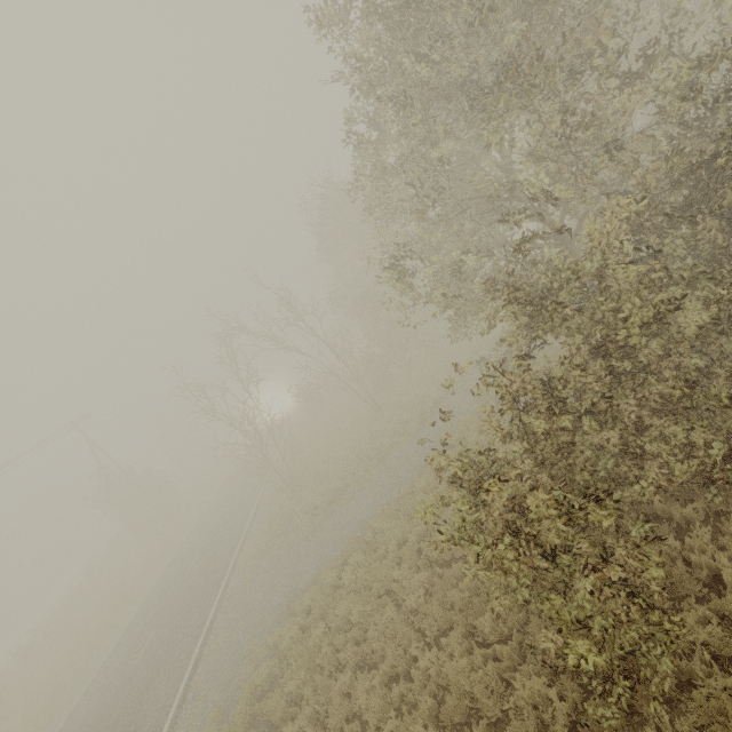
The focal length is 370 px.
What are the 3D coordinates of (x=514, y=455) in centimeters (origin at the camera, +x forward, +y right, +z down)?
(571, 231, 140)

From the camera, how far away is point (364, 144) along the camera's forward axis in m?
9.59

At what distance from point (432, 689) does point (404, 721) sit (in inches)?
29.7

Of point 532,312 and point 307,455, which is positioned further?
point 307,455

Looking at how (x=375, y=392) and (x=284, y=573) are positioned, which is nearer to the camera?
(x=284, y=573)

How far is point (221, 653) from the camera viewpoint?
11.9m

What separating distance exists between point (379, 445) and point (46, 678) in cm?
2159

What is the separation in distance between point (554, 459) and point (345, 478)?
1323 cm

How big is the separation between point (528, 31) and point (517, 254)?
4.00 m

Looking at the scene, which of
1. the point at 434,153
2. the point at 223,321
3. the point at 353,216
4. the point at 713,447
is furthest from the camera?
the point at 353,216

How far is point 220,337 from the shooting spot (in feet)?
70.8

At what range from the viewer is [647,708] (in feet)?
16.4

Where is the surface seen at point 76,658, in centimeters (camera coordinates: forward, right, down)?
(1928, -1527, 1539)

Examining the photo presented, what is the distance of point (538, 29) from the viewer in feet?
21.5

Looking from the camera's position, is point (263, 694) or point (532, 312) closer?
point (532, 312)

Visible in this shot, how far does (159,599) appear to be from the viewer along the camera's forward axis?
18547mm

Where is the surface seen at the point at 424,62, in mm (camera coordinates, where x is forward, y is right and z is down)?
(7531, 1212, -6249)

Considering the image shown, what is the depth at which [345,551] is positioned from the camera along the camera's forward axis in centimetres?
1157

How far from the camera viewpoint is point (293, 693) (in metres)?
8.73

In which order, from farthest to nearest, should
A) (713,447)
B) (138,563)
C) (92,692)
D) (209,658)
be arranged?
(138,563)
(92,692)
(209,658)
(713,447)

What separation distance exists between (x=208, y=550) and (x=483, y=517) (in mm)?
20061
